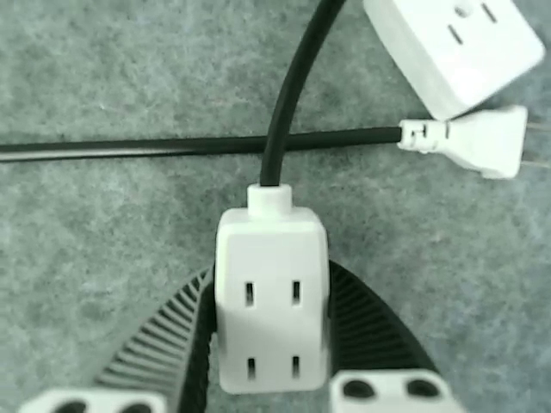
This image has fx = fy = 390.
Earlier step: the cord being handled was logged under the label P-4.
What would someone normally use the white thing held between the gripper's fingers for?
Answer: Powering electrical devices
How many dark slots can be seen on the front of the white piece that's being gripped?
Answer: Four slots
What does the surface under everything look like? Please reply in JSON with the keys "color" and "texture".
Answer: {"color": "grayish green", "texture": "mottled, like felt or carpet"}
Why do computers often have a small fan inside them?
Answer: The fan moves air through the computer to carry heat away from parts such as the processor.
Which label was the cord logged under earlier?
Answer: The cord was logged under the label P-4.
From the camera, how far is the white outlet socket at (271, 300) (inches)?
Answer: 4.1
